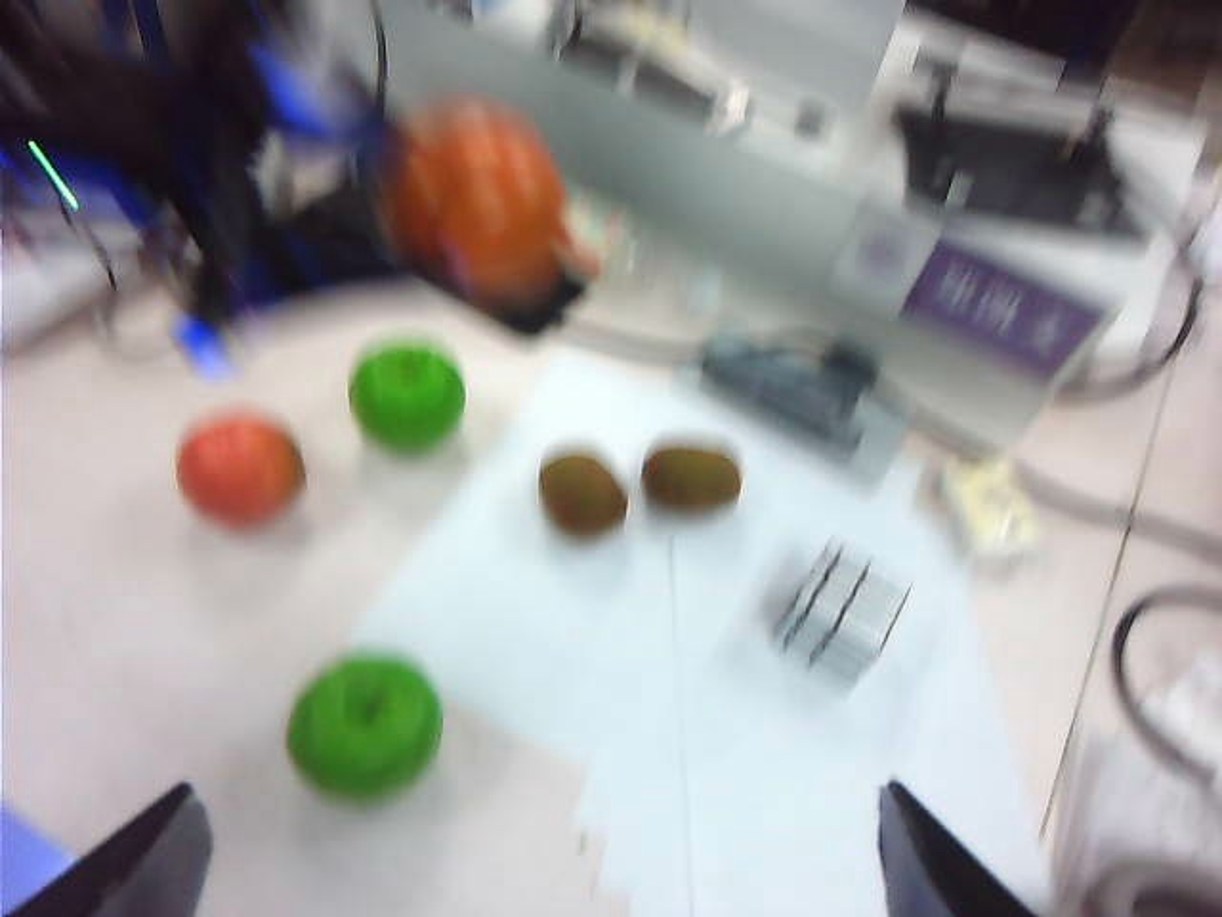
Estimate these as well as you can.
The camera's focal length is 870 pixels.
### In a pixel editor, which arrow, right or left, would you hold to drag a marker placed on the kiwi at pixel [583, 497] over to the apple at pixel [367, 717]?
Left.

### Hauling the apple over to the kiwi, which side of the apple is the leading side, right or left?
Right.

